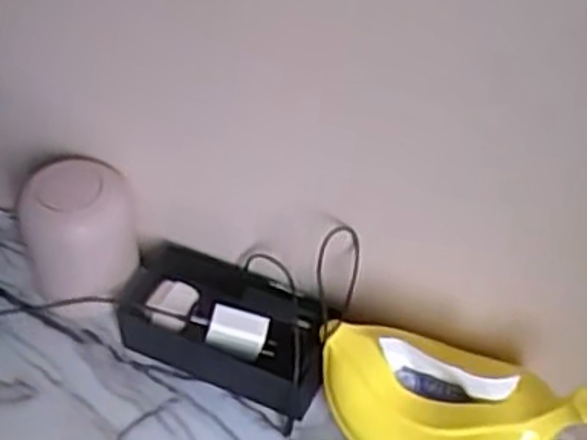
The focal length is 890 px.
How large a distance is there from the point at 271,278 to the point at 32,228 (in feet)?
0.734

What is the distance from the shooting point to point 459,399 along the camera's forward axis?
75.4 centimetres

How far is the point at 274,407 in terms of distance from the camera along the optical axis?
0.812 m

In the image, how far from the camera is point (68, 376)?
0.833 m

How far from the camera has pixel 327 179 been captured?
2.452ft

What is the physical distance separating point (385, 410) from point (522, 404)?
4.47 inches

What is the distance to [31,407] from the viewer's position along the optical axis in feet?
2.678

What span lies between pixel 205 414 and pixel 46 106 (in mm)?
314

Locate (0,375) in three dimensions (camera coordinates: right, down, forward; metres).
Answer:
(-0.268, 0.142, 0.836)

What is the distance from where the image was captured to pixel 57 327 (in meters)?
0.872

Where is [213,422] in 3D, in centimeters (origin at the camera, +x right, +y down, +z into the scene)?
(-7.1, 18.1, 80.6)

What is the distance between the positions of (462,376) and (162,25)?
35.8cm

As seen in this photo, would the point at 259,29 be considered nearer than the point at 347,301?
Yes

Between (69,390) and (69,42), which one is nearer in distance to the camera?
(69,42)

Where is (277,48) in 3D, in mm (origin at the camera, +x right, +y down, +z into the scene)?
(-11, -123, 635)

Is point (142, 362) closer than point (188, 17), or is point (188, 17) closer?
point (188, 17)

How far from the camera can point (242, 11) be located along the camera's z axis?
2.033 ft

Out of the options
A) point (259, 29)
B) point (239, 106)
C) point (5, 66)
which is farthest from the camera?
point (5, 66)

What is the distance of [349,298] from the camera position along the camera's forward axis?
2.671 feet

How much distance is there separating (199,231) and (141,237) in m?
0.073

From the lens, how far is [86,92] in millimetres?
783

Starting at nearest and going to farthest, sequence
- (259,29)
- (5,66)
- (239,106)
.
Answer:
(259,29), (239,106), (5,66)
